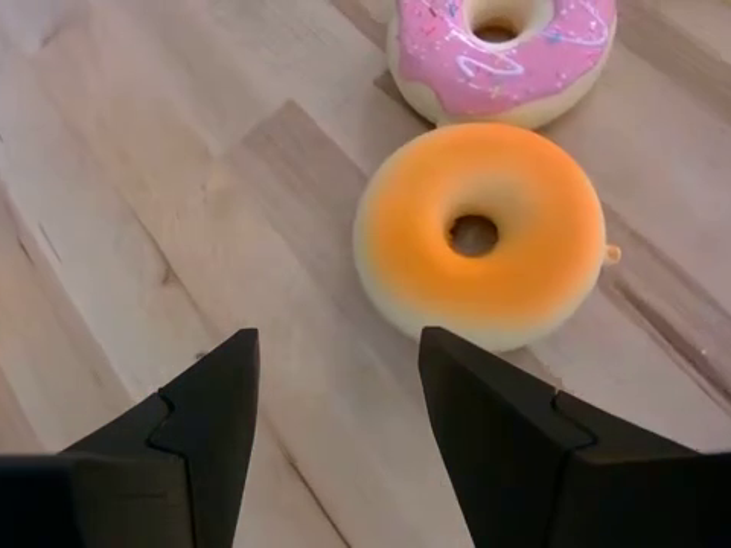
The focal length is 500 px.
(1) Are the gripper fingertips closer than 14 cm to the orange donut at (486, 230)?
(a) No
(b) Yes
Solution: (b)
